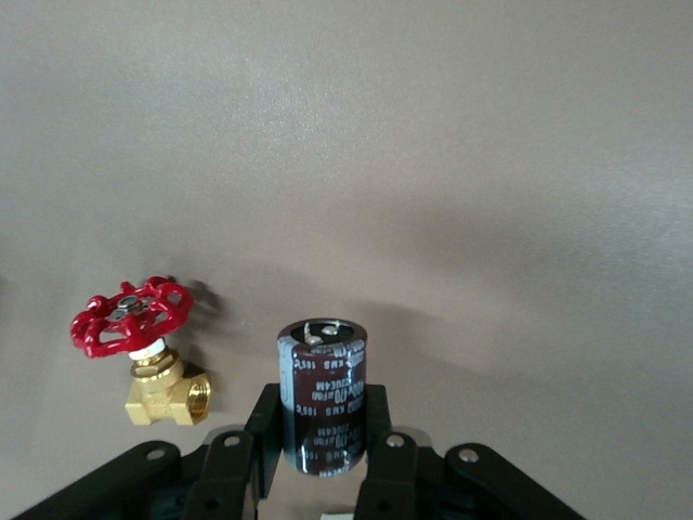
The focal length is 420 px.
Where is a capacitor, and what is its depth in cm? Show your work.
Pixel: (321, 349)
Opposite edges: (322, 319), (322, 476)
Apparent size = 476 - 319 = 157 px
Real size ≈ 5.4 cm
Distance from the camera = focal length × real size / apparent size = 420 × 5.4 / 157 = 14.4 cm
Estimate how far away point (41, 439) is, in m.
0.252
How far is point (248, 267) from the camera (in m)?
0.208
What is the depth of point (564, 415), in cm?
20.0
